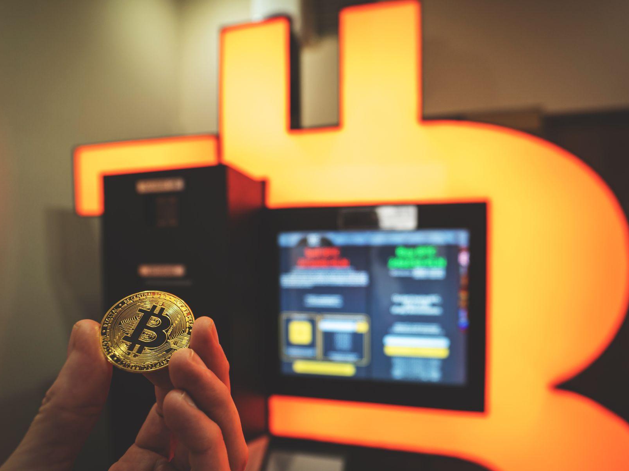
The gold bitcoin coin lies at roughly 0.177 m from the camera.
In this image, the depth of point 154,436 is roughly 0.183 m.
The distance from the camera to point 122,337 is 0.175 m.
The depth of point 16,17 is 0.255 m.
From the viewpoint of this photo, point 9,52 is 0.253 m away.
